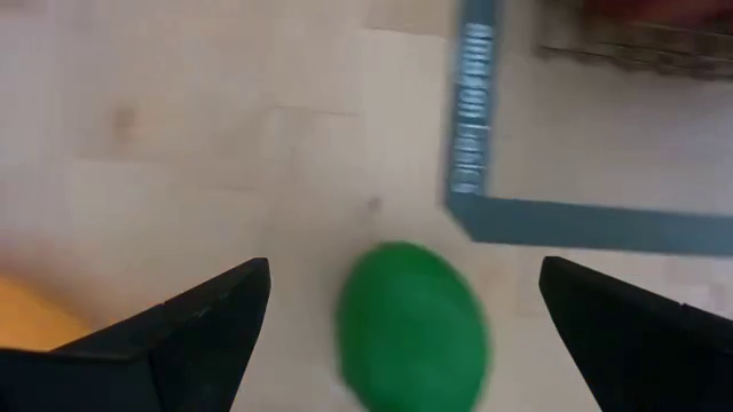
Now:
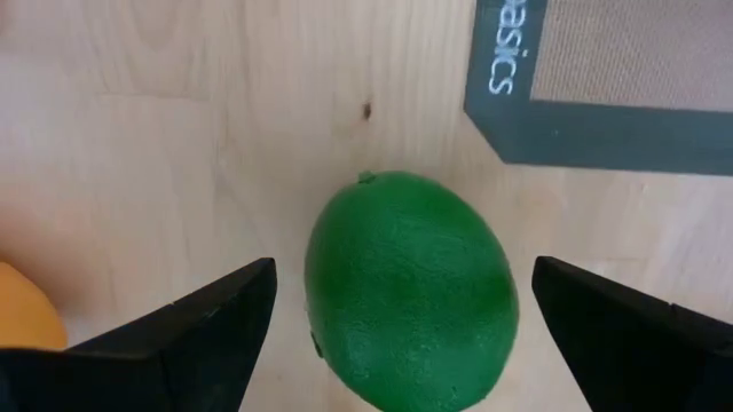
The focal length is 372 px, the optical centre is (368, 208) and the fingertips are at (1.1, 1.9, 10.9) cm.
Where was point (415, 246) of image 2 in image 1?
[417, 295]
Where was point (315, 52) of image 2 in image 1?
[339, 165]
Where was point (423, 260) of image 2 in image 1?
[422, 304]
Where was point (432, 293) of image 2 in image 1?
[429, 330]
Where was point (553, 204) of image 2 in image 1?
[511, 272]
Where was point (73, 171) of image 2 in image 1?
[138, 239]
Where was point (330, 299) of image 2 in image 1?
[352, 335]
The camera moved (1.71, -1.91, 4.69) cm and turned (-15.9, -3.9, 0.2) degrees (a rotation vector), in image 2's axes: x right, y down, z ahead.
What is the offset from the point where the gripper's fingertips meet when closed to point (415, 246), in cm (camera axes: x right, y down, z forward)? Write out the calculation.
Match in image 1: (417, 295)
Lens distortion: small
Without the rotation = (417, 295) rotated by (15.9, 3.9, -0.2) degrees = (442, 190)
Disparity in y = 190 - 246 = -56 px
Pixels from centre = 190 - 208 = -18 px
Depth = (focal length * move down - pixels from centre * move ahead) / disparity = (372 * (-1.91) - (-18) * 4.69) / (-56) = (-710.52 - (-84.42)) / (-56) = -626.1 / (-56) = 11.2 cm
Right of the camera = (x - centre x) * depth / focal length = (415 - 368) * 11.2 / 372 = 1.4 cm
Down from the camera = (y - centre y) * depth / focal length = (246 - 208) * 11.2 / 372 = 1.1 cm
From the fingertips = (right, down, depth) - fingertips = (1.4, 1.1, 11.2) - (1.1, 1.9, 10.9) = (0.3, -0.8, 0.3) cm
Is that point where the fingertips would close? maybe
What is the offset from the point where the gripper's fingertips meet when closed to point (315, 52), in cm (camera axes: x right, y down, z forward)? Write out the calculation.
Match in image 1: (339, 165)
Lens distortion: small
Without the rotation = (339, 165) rotated by (15.9, 3.9, -0.2) degrees = (363, 54)
Disparity in x = 363 - 315 = 48 px
Pixels from centre = 363 - 368 = -5 px
Depth = (focal length * move right - pixels from centre * move ahead) / disparity = (372 * 1.71 - (-5) * 4.69) / 48 = (636.12 - (-23.45)) / 48 = 659.57 / 48 = 13.7 cm
Right of the camera = (x - centre x) * depth / focal length = (315 - 368) * 13.7 / 372 = -2.0 cm
Down from the camera = (y - centre y) * depth / focal length = (52 - 208) * 13.7 / 372 = -5.7 cm
From the fingertips = (right, down, depth) - fingertips = (-2.0, -5.7, 13.7) - (1.1, 1.9, 10.9) = (-3.1, -7.6, 2.8) cm
Is that point where the fingertips would close? no
